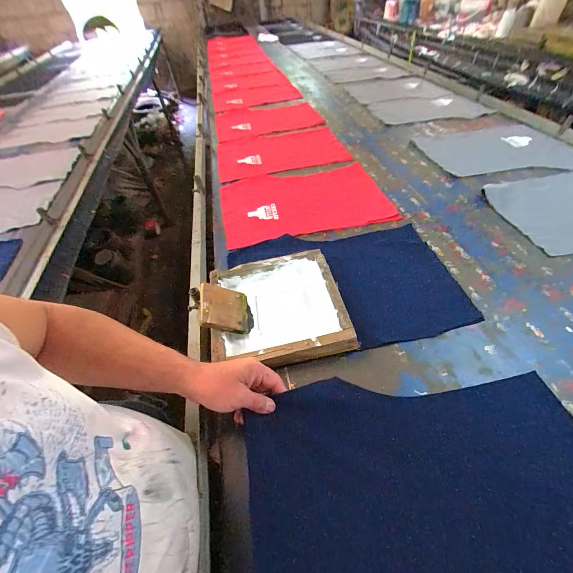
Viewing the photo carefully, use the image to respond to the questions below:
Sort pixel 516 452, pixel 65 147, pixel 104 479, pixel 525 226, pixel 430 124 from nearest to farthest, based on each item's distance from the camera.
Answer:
pixel 104 479 < pixel 516 452 < pixel 525 226 < pixel 430 124 < pixel 65 147

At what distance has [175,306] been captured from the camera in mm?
2031

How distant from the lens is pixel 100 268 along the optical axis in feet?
6.037

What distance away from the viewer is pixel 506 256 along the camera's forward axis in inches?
26.37

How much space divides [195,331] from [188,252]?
186.8cm

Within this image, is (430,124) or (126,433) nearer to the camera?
(126,433)

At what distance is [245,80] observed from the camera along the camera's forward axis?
194.3cm

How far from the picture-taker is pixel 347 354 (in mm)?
536

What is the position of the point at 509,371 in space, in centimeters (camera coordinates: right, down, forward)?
(37.3, 14.2, 49.2)

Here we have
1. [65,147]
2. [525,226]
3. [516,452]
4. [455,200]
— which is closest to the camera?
[516,452]

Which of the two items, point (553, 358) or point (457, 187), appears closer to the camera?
point (553, 358)

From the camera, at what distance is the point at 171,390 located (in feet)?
1.381

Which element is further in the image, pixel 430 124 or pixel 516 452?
pixel 430 124

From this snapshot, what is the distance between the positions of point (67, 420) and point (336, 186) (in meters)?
0.867

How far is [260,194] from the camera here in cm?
97.5

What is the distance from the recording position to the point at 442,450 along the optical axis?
16.76 inches

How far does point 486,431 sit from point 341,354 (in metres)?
0.236

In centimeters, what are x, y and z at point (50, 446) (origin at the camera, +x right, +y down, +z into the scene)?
(-19.5, 13.2, 24.2)

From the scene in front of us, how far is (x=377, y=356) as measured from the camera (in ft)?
1.751

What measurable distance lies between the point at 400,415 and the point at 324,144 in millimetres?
1020

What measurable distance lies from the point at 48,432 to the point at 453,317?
24.70 inches

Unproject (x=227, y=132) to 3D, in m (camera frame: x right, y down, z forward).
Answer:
(-0.279, -0.730, 1.391)

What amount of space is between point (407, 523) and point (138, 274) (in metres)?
2.035
